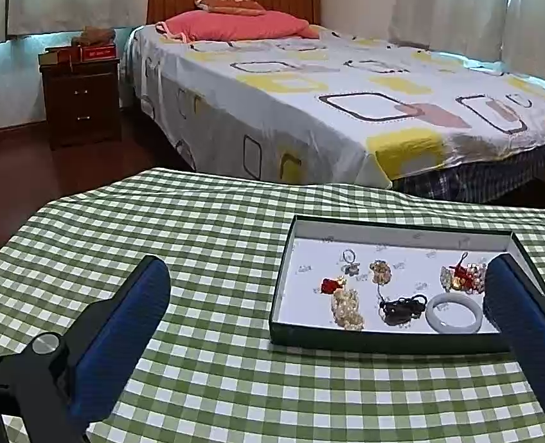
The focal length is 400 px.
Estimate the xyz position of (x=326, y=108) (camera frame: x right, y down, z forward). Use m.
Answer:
(0.125, -0.261, 0.890)

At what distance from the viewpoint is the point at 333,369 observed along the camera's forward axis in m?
0.378

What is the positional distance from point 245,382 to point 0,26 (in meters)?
2.358

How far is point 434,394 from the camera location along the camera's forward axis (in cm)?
34.1

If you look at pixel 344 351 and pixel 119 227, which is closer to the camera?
pixel 344 351

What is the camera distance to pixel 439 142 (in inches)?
31.65

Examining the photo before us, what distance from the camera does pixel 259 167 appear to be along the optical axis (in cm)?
105.6

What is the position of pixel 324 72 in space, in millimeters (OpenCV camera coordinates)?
(176, -511, 1293)

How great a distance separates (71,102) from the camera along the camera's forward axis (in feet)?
6.352

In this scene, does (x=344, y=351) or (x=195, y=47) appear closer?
(x=344, y=351)

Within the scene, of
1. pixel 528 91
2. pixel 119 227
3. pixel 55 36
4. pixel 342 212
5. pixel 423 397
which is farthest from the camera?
pixel 55 36

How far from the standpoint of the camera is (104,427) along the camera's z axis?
0.303 m

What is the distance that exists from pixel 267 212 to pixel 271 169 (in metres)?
0.394

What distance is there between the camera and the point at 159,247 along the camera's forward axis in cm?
54.3

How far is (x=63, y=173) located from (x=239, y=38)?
3.945ft

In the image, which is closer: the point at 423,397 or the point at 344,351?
the point at 423,397

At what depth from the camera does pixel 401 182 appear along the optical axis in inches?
31.22

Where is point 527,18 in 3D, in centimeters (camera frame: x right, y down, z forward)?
(121.7, -94.1, 142.9)

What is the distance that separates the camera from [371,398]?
345mm

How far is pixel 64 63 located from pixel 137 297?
2.185m

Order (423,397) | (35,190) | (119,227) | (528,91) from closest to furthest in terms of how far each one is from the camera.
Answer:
(423,397) → (119,227) → (528,91) → (35,190)

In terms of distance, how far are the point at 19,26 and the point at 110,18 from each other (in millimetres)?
594

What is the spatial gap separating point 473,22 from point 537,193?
962mm
